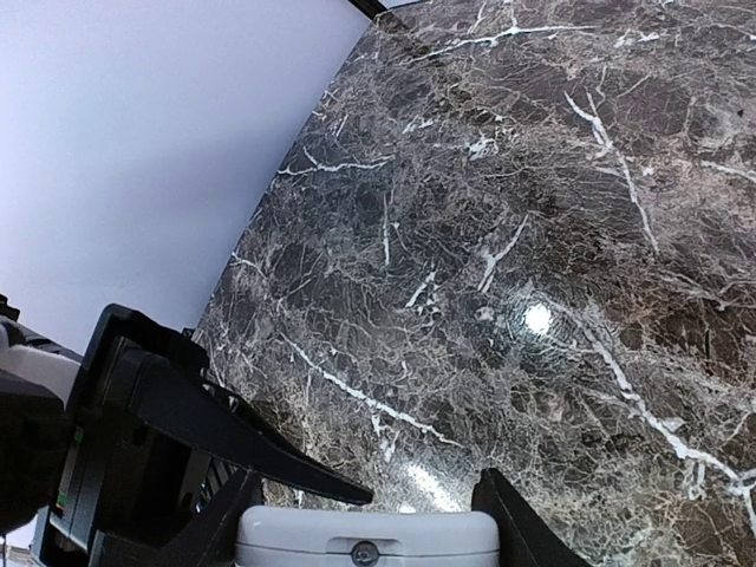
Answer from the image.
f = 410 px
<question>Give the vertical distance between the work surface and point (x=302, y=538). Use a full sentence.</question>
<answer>Point (x=302, y=538) is 206mm above the work surface.</answer>
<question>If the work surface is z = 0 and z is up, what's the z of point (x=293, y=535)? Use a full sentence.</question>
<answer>Point (x=293, y=535) is 207mm above the work surface.</answer>
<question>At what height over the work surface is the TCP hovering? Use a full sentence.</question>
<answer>The tool tip's height over the work surface is 180mm.</answer>
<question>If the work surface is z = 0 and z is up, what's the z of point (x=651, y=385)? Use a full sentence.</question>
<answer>Point (x=651, y=385) is 0mm above the work surface.</answer>
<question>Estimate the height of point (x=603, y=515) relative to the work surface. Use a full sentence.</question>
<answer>Relative to the work surface, the height of point (x=603, y=515) is 0mm.</answer>
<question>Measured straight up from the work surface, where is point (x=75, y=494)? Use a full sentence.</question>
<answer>Point (x=75, y=494) is 240mm above the work surface.</answer>
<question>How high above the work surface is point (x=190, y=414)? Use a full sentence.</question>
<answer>Relative to the work surface, the height of point (x=190, y=414) is 212mm.</answer>
